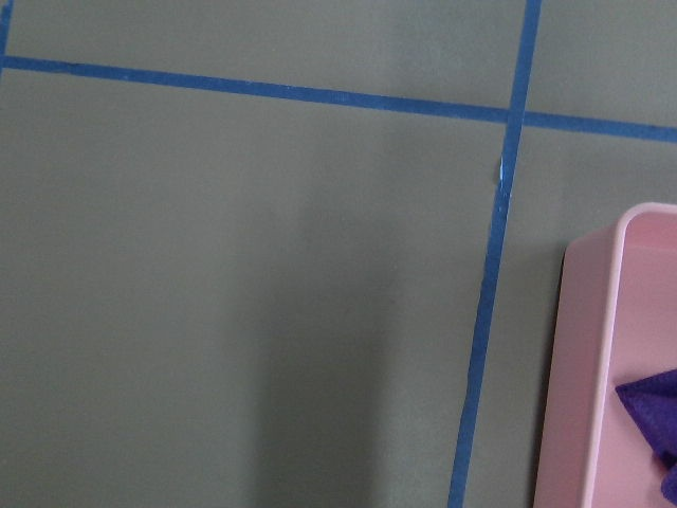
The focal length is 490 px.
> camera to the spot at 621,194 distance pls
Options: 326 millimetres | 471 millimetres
326 millimetres
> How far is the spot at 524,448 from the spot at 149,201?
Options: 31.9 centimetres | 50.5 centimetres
31.9 centimetres
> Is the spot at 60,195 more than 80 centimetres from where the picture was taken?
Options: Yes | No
No
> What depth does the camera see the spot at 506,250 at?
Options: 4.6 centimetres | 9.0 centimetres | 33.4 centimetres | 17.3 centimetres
33.4 centimetres
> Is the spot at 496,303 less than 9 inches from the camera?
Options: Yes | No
No
